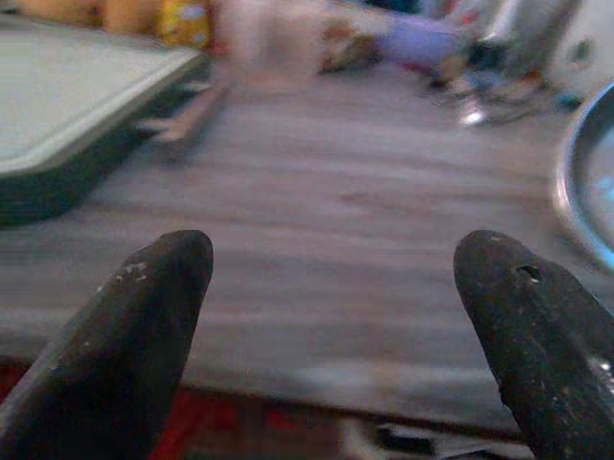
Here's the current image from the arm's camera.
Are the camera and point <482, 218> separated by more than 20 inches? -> no
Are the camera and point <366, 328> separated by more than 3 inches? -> yes
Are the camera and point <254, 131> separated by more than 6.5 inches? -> yes
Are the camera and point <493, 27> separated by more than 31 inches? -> no
